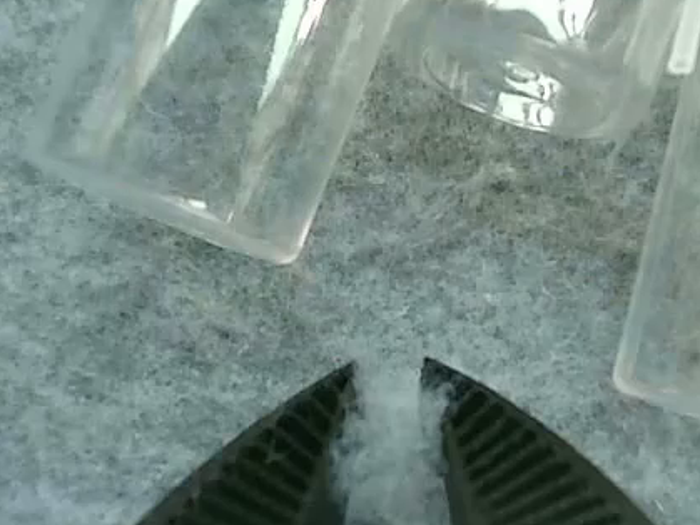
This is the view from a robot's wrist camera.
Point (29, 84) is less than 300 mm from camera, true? Yep.
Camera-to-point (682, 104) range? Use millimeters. About 132 mm.
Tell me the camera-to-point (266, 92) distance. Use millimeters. About 138 mm.
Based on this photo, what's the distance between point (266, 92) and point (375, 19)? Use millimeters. About 24 mm.
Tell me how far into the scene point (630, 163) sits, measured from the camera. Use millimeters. About 132 mm.
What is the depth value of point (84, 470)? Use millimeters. About 136 mm.
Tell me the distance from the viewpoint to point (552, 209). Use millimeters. About 133 mm.
